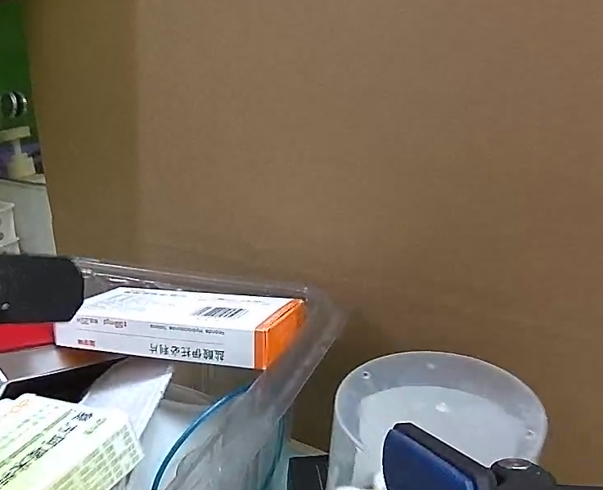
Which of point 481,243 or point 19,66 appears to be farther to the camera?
point 19,66

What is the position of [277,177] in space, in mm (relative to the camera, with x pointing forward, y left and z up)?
(357, 13, 40)

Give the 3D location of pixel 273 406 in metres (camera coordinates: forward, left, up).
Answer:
(0.250, 0.011, -0.067)

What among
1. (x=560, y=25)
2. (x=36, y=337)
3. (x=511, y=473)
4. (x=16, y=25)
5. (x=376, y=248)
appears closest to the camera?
(x=511, y=473)

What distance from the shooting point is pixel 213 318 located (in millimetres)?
288

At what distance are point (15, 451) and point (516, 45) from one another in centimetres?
26.7

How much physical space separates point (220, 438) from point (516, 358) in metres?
0.166

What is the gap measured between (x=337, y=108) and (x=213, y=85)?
0.087 m

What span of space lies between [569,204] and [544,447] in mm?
135

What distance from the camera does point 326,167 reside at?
1.104ft

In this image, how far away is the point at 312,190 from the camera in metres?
0.346

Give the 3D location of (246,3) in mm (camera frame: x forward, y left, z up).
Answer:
(331, 27, 138)

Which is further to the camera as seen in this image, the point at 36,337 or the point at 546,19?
the point at 36,337

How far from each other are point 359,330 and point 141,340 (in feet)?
0.431

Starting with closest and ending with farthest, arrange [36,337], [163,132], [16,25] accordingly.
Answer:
[36,337], [163,132], [16,25]

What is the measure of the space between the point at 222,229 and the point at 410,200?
0.134 meters

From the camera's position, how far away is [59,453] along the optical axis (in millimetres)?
188

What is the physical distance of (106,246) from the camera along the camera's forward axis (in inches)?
18.47

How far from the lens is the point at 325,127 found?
32.9 cm

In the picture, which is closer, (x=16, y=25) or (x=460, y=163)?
(x=460, y=163)

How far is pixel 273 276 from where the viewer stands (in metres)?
0.382

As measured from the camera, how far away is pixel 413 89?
0.966 feet

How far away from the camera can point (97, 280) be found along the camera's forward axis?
0.395 metres
